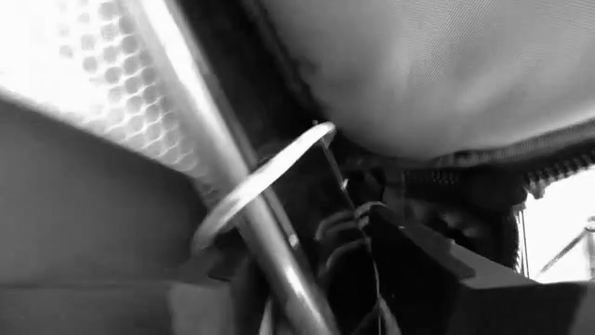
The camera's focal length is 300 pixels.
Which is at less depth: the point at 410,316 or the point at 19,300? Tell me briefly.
Going with the point at 19,300.
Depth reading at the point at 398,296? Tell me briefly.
3.3 inches or so.
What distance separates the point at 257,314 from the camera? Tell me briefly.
Somewhere near 3.1 inches.
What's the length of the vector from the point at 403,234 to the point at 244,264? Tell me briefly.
The distance is about 1.7 inches.
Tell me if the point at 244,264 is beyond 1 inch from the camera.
yes
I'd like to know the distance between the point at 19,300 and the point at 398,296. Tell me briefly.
About 3.2 inches apart.
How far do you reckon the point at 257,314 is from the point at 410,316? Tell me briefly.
Just about 1.6 inches.
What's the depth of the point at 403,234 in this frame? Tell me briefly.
Estimated at 3.1 inches.
